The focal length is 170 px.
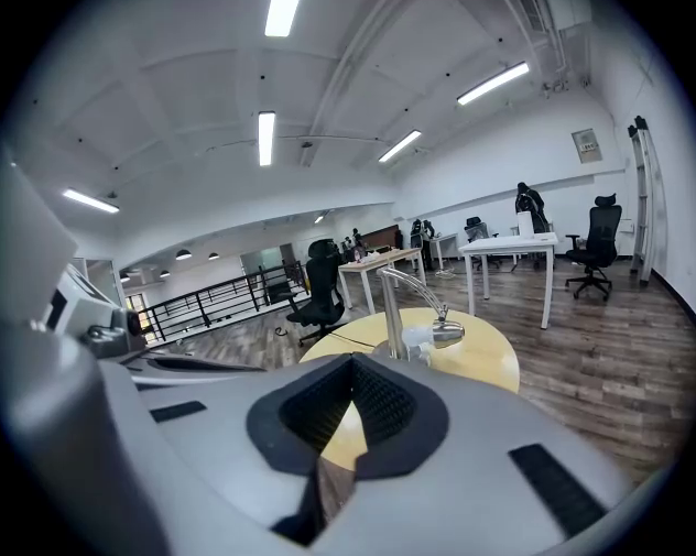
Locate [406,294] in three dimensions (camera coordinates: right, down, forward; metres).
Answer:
(1.018, 0.290, 2.781)

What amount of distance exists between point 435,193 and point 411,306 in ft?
11.145

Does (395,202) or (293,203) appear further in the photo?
(395,202)

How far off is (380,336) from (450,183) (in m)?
4.461

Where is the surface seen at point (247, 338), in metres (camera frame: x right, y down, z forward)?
(-1.746, 1.063, 2.561)

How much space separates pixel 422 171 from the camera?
153.55 inches

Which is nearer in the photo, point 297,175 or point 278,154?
point 278,154

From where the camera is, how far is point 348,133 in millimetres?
2958

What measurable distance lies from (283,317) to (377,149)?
4.668m

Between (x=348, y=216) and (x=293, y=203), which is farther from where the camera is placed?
(x=348, y=216)

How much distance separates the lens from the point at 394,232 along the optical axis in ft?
19.109

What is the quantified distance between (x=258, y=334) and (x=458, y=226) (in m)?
5.006

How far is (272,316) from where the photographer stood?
3459 mm

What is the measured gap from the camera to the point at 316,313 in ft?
5.197

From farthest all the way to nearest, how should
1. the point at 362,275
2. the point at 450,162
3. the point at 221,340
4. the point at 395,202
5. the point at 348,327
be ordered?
1. the point at 395,202
2. the point at 450,162
3. the point at 221,340
4. the point at 362,275
5. the point at 348,327

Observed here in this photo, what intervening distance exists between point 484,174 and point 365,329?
419.9cm

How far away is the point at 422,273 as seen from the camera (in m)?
2.599

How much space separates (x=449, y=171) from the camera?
10.605 feet

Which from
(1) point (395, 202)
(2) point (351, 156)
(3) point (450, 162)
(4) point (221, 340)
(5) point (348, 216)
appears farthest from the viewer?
(5) point (348, 216)

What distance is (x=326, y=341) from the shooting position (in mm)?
592

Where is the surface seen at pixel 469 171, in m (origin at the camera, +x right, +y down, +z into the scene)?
(2.740, -2.384, 2.820)

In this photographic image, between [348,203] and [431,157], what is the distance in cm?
259.1

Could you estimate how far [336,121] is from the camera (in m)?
2.392
